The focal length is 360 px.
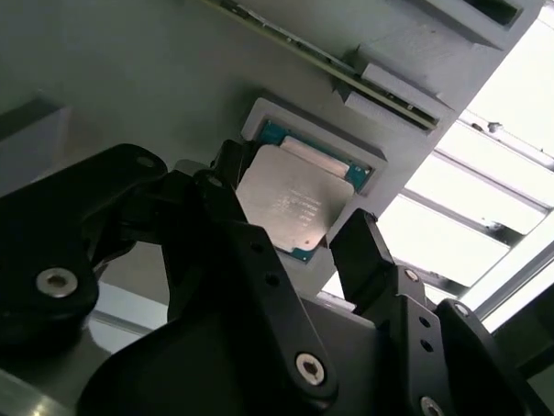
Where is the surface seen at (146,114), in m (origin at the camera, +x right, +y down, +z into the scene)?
(-0.054, -0.038, 0.148)

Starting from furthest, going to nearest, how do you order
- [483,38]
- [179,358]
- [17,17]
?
[17,17] > [483,38] > [179,358]

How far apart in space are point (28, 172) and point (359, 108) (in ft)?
0.419

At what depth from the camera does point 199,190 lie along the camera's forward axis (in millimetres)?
105

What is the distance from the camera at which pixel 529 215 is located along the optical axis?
17.5 cm

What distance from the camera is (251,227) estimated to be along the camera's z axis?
9.3 cm

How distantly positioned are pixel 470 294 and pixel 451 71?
0.416 feet

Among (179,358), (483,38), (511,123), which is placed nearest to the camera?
(179,358)

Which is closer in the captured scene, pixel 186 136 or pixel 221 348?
pixel 221 348

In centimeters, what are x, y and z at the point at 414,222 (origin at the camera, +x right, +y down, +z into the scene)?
(6.7, 0.7, 17.9)

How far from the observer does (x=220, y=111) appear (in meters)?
0.146

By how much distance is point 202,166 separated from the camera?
0.402ft

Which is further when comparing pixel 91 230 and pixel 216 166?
pixel 216 166

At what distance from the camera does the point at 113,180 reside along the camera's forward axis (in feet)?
0.293

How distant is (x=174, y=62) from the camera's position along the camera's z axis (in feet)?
0.450

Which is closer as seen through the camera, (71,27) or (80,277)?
(80,277)

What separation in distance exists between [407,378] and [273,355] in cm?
2.9

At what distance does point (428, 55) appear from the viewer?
0.434ft

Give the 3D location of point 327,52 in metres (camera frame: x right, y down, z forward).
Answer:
(0.018, -0.056, 0.132)

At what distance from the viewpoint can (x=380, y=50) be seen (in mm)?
132

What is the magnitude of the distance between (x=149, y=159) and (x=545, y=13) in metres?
0.147

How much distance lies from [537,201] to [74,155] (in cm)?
21.5

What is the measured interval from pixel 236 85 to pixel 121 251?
0.259 feet
